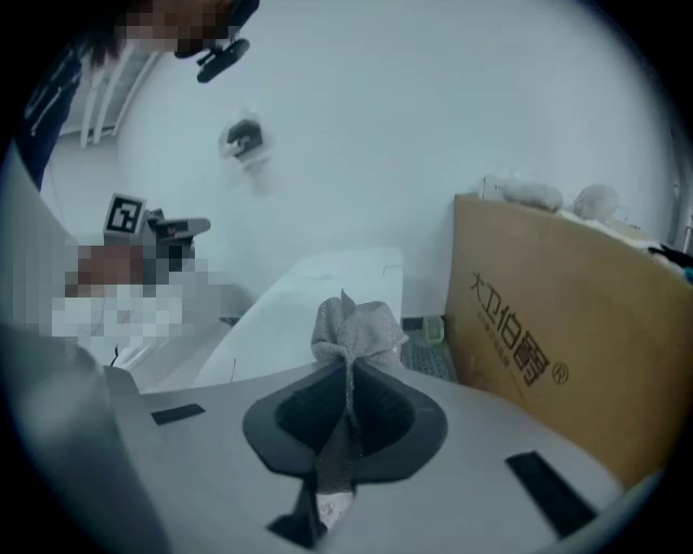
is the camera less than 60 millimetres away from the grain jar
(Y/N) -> not in the image
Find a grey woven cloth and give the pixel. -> column 353, row 329
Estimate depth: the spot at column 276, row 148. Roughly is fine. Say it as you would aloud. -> five hundred seventy-six millimetres
